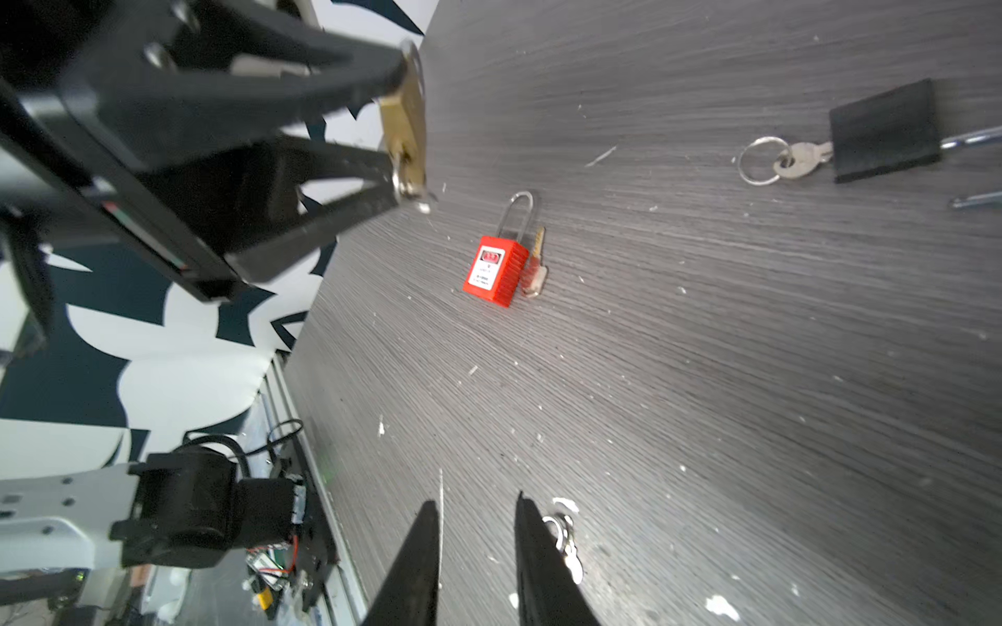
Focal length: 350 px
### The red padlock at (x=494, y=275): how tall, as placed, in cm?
2.1 cm.

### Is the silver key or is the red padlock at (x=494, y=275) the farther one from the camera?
The red padlock.

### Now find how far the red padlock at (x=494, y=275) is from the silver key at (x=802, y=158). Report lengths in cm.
17.6 cm.

